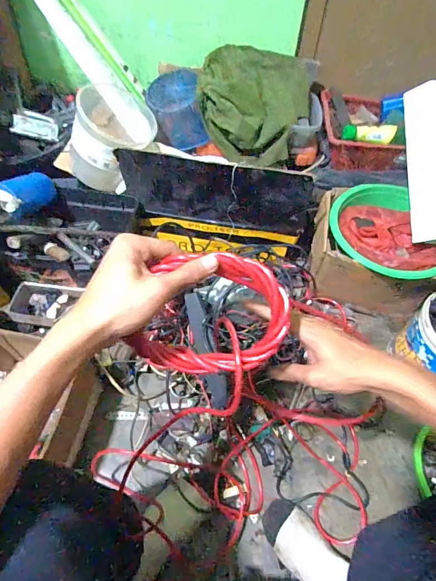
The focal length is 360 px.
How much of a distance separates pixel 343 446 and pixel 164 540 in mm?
388

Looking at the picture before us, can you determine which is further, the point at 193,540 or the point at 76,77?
the point at 76,77

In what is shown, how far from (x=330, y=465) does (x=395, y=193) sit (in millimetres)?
577

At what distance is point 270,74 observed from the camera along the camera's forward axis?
2.858 feet

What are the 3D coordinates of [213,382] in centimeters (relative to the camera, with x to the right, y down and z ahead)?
(-0.9, 19.6, 76.7)

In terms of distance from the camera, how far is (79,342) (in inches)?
10.82

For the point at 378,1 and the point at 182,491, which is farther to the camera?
the point at 378,1

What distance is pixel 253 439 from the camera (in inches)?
28.77

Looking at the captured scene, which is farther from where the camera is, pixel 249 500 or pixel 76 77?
pixel 76 77

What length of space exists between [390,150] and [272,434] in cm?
68.0

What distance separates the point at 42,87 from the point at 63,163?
297mm

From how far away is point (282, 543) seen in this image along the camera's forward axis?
59.5cm

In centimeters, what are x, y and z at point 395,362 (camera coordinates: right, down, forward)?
(17.4, 7.0, 35.2)

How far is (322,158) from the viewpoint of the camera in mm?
907

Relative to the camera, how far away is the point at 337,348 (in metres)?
0.373

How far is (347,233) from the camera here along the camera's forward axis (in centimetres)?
79.0

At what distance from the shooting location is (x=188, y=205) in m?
0.829

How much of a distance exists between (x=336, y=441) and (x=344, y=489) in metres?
0.086

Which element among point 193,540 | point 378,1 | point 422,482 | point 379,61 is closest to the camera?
point 193,540

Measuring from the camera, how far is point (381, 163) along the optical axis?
0.846 meters

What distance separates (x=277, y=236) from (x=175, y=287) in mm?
611

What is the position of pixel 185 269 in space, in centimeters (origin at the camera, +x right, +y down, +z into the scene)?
(-2.8, -1.8, 31.2)

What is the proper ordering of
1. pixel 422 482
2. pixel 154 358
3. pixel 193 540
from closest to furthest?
1. pixel 154 358
2. pixel 193 540
3. pixel 422 482
